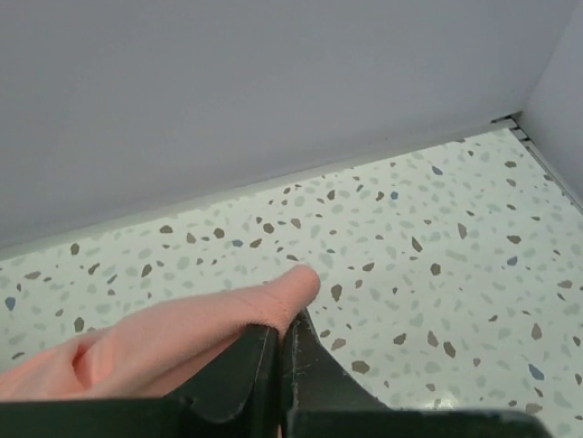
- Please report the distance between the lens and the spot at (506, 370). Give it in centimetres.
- 50.0 cm.
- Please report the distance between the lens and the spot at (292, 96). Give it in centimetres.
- 59.5 cm.
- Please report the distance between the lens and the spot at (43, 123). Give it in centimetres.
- 51.7 cm.
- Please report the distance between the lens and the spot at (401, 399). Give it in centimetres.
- 48.6 cm.
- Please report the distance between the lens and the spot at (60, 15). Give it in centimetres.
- 43.7 cm.
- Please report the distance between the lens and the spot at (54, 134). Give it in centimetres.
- 53.0 cm.
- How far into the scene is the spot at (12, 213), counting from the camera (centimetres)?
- 59.9 cm.
